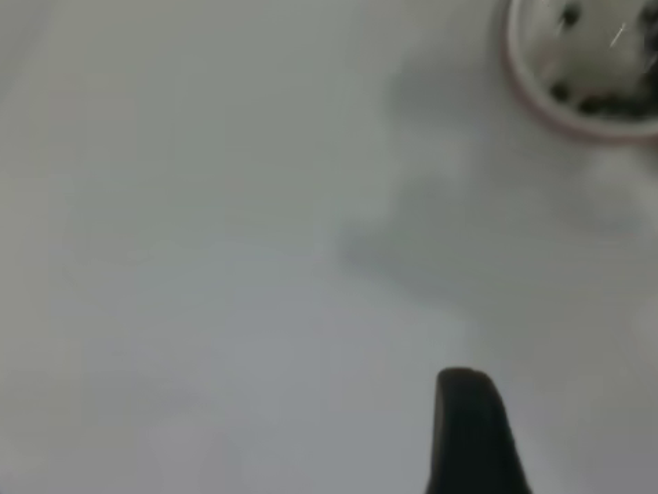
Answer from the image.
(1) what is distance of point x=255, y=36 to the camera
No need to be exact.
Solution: 15 inches.
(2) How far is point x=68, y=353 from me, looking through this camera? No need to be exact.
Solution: 17 inches.
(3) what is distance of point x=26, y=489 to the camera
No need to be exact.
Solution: 18 inches.
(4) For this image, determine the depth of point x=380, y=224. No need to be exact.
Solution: 15 inches.
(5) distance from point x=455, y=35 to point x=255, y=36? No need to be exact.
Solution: 4 inches.
